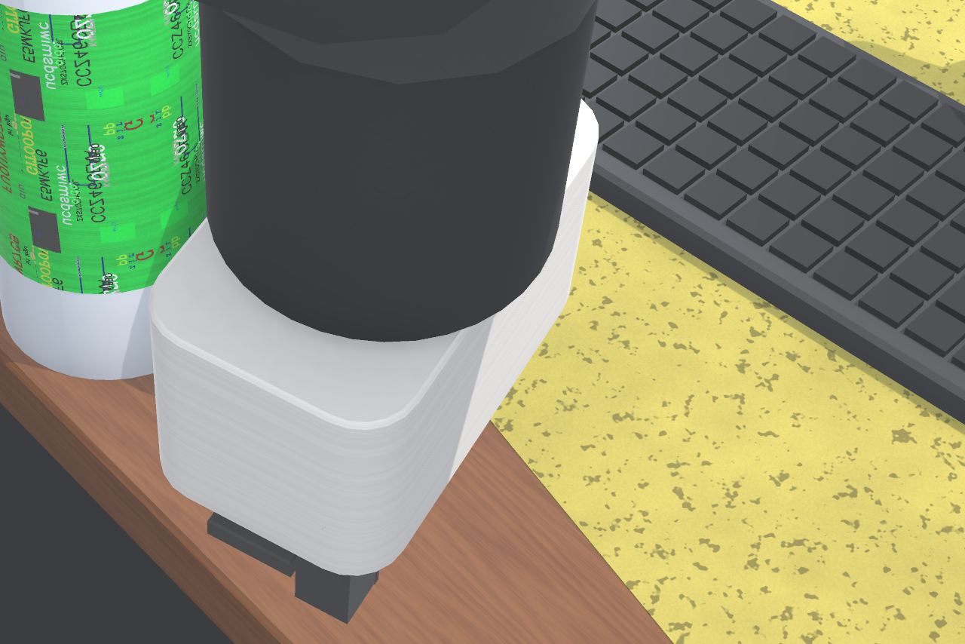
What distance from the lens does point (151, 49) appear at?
618 millimetres

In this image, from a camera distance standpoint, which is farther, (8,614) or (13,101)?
(8,614)

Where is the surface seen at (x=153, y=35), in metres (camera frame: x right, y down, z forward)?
(-0.095, -0.083, 0.615)

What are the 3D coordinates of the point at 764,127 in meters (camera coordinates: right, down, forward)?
(0.105, -0.072, 0.790)

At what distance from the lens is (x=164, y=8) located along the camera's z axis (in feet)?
2.008

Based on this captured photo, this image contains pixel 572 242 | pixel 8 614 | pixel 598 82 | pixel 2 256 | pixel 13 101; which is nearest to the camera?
pixel 572 242

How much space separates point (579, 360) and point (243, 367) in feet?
1.073

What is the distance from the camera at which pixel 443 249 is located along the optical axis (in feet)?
1.269

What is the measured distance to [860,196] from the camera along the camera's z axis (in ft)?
2.503

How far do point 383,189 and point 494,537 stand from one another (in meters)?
0.310

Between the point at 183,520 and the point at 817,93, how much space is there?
29.9 cm

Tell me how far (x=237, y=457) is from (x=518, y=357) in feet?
0.238

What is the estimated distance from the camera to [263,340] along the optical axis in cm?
40.9

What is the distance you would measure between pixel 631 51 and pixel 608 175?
0.069m

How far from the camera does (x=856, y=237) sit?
2.452ft

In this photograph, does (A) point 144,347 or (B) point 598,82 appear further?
(B) point 598,82

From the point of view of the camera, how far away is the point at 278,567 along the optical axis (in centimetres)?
45.0

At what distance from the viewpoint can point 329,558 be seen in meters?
0.440

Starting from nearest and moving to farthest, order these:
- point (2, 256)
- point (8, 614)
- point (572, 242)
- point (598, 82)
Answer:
point (572, 242) < point (2, 256) < point (598, 82) < point (8, 614)

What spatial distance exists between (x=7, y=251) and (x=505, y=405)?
16.9 cm

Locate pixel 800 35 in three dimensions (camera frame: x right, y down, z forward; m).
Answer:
(0.124, -0.112, 0.828)

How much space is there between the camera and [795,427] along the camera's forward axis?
2.313 ft

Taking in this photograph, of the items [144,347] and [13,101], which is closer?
[13,101]
